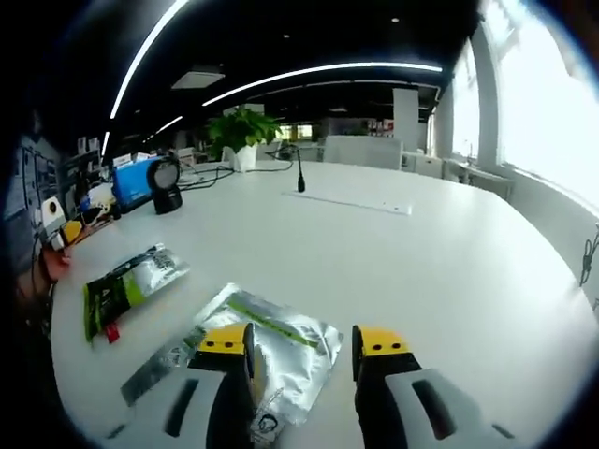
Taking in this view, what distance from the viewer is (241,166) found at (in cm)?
85.3

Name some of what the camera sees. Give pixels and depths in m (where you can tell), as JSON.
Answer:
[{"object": "silver foil pouch", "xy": [288, 361], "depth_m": 0.111}, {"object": "round black scanner", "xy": [167, 181], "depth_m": 0.377}, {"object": "white table", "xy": [440, 261], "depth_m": 0.216}, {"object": "thin black microphone stalk", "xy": [300, 177], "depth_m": 0.460}, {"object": "blue box", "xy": [134, 180]}, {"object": "potted plant", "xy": [244, 136], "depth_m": 0.762}]

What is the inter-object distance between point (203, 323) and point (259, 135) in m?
0.830

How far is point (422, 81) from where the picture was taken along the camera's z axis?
309.3 cm

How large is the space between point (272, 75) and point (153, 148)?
4.141 metres

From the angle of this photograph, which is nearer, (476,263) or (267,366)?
(267,366)

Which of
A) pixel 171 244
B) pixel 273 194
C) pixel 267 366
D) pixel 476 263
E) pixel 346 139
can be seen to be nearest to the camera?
pixel 267 366

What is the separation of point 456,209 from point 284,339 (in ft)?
1.575

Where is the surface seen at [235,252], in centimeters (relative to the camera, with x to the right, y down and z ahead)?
(-9.9, 2.7, 24.4)

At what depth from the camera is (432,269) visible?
20.3cm

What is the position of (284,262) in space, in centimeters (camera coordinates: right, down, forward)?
(-3.2, 3.6, 22.6)

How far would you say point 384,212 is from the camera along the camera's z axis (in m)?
0.360

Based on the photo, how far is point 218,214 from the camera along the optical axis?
36.8 cm

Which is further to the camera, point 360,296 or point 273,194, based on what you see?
point 273,194

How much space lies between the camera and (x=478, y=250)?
0.232 metres

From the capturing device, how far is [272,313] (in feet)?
0.485

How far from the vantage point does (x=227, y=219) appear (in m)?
0.342

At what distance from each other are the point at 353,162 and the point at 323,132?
15.332ft
